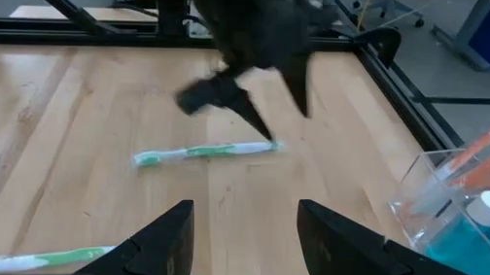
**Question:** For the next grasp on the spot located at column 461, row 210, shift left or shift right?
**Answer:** Right.

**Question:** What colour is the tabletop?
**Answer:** Light wood brown

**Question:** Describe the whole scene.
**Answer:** Two slim items with white and green on them lie on a wooden table with a black frame around it, and a blurry black gripper hovers over one of them. A clear container with something orange and something blue in it stands at the right edge. The dark jaws of the gripper carrying the camera show at the bottom, and a grey floor is visible in the upper right.

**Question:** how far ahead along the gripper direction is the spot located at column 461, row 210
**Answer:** 139 millimetres.

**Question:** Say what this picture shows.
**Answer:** A blurry black robot gripper reaches over a wooden table towards a slim white-and-green item, with another similar item at the lower left.

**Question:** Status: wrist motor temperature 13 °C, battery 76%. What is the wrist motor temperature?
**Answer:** 13 °C

